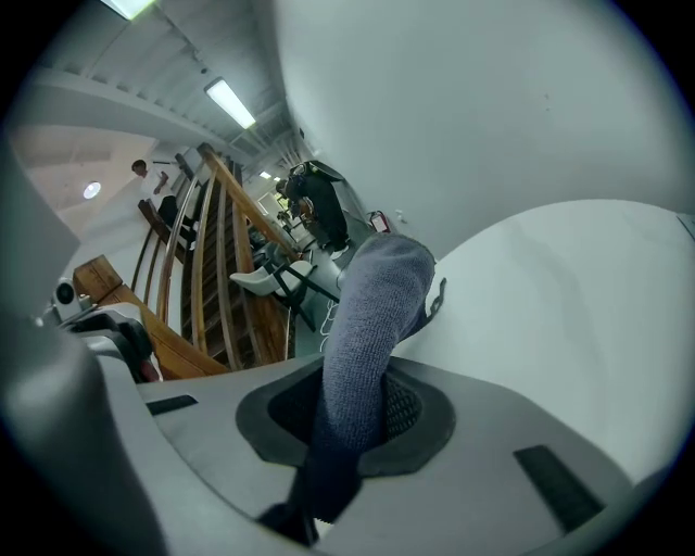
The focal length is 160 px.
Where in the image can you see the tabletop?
[564, 304]

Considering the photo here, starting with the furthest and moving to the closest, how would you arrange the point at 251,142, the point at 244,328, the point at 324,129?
1. the point at 251,142
2. the point at 324,129
3. the point at 244,328

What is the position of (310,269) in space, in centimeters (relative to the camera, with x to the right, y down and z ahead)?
(-32.0, -4.6, 131.2)

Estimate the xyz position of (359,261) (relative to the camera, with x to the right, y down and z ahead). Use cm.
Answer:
(0.7, -1.0, 11.4)

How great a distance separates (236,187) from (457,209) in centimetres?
244.5

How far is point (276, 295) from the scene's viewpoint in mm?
1580

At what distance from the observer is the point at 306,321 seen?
4.511 feet

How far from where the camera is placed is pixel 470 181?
0.435 meters

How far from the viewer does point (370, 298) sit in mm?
91

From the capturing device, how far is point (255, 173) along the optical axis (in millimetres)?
3123

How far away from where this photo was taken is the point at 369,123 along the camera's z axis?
2.291ft

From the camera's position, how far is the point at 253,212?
6.535ft

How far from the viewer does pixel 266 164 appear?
3.071 metres

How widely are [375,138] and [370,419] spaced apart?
1112 mm

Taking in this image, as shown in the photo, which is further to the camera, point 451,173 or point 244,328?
point 244,328

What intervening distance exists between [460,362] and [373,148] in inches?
44.93

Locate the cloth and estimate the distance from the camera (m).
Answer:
(369, 316), 0.083 m

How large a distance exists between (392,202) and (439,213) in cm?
47.1

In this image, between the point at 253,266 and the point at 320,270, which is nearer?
the point at 253,266
